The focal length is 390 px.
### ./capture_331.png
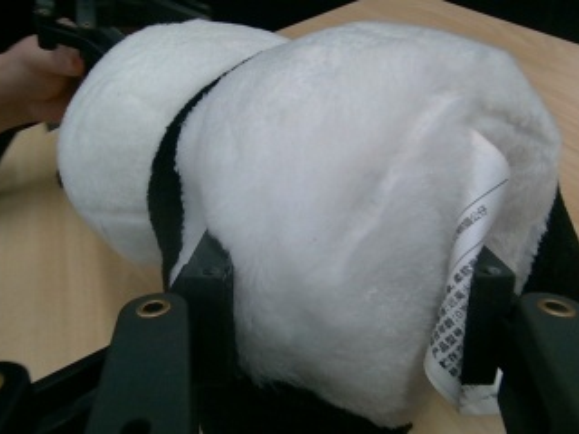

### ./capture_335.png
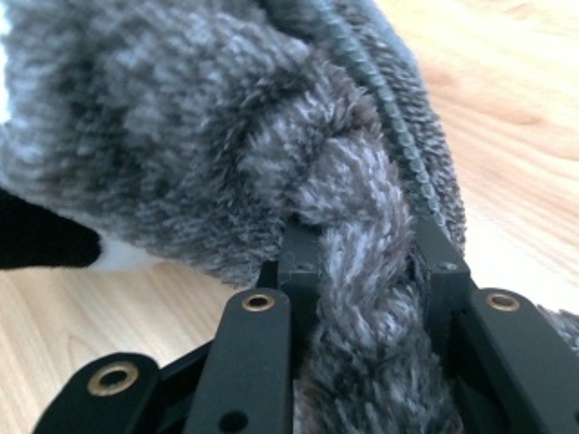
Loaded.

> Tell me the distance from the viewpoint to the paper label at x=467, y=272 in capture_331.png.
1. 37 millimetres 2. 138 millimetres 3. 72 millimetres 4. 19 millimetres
3.
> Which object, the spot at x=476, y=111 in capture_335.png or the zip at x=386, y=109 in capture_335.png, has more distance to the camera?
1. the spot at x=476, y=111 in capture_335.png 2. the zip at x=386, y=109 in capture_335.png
1.
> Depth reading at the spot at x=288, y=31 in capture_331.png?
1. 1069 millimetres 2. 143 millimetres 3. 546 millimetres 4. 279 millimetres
3.
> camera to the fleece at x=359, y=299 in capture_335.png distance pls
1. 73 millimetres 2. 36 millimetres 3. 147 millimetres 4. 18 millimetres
1.
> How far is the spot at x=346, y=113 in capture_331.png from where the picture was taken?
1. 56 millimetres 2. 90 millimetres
2.
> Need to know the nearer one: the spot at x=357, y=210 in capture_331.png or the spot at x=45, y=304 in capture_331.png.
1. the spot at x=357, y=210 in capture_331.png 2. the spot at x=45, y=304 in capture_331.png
1.
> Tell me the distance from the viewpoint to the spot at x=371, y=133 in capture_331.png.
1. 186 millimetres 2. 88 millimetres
2.
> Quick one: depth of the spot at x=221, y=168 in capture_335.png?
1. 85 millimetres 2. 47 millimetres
1.
